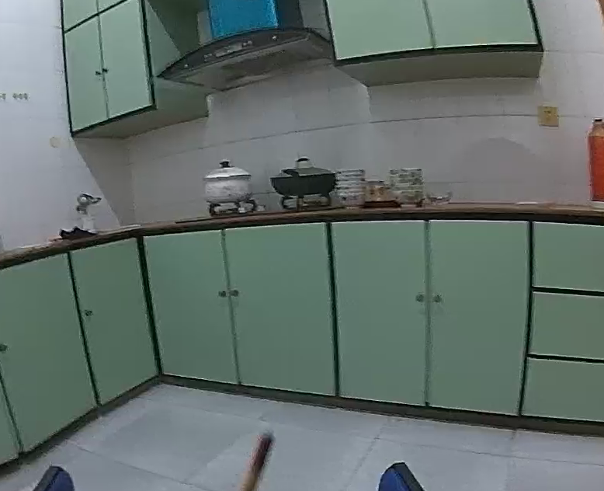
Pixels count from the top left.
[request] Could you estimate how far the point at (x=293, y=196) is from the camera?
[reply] around 209.5 cm
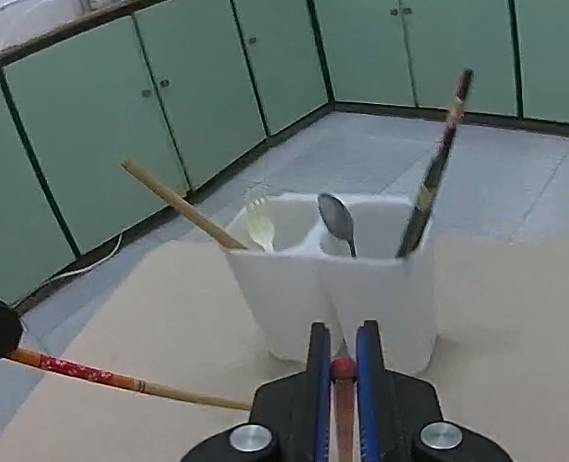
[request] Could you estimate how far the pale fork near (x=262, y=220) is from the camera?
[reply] around 41.4 cm
